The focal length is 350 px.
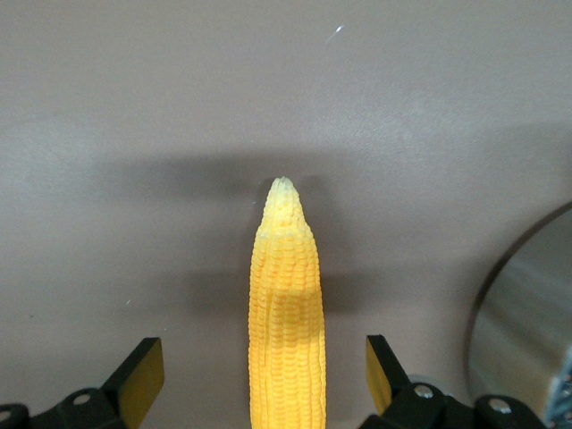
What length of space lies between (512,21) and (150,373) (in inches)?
10.35

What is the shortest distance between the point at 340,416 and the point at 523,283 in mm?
155

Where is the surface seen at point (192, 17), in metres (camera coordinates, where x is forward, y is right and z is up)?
(0.215, -0.060, 0.125)

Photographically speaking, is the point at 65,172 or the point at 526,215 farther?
the point at 65,172

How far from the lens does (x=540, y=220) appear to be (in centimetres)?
21.6

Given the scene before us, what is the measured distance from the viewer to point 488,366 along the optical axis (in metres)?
0.197

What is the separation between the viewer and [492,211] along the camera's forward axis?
0.218 meters

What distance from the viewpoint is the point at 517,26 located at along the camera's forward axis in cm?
20.0

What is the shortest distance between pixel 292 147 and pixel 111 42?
5.35 inches

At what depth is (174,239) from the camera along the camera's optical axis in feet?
0.789

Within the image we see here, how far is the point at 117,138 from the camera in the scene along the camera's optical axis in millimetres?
232

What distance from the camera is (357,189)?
0.734ft

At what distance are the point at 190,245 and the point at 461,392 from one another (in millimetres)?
215

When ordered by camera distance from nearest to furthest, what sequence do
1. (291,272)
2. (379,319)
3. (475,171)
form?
(291,272) < (475,171) < (379,319)

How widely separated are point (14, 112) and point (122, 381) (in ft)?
0.722

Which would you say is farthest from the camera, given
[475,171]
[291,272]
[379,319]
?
[379,319]

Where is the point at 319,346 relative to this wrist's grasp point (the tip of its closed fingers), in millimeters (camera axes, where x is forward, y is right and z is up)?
(42, 29, -18)

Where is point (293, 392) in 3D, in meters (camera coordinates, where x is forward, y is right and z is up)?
(0.203, 0.003, -0.104)

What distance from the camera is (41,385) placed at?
0.885 ft

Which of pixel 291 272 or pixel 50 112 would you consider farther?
pixel 50 112

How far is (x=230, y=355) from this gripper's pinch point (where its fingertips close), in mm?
102

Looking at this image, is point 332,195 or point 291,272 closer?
point 291,272

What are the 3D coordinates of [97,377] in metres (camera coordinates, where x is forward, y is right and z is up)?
(0.264, -0.147, -0.125)

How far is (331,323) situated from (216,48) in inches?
7.74

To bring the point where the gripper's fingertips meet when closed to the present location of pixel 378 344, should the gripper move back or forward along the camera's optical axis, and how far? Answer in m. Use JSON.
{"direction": "back", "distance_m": 0.026}

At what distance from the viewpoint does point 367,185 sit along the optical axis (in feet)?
0.730

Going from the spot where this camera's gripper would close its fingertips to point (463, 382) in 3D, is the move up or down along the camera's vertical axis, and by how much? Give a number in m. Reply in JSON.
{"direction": "down", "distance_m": 0.056}
